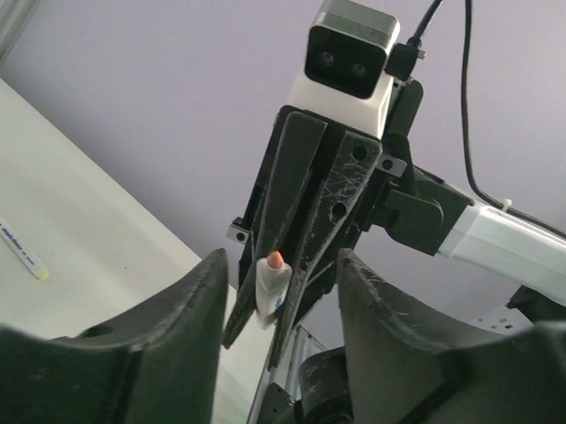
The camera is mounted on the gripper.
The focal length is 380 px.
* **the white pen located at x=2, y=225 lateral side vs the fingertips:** left
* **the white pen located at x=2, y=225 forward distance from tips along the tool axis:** 176 mm
